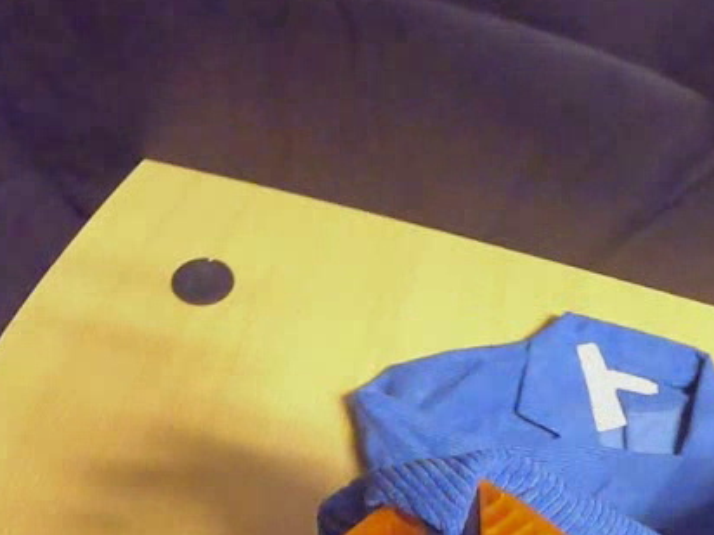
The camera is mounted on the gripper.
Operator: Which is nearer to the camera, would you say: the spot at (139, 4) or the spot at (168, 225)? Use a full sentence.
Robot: Of the spot at (168, 225) and the spot at (139, 4), the one nearer the lens is the spot at (139, 4).
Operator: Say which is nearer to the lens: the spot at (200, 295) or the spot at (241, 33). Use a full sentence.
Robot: Out of the spot at (200, 295) and the spot at (241, 33), closest to the camera is the spot at (241, 33).
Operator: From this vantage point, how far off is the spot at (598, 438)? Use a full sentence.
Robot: The camera depth at the spot at (598, 438) is 0.414 m.
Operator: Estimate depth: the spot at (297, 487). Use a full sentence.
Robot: The picture puts the spot at (297, 487) at a depth of 0.385 m.
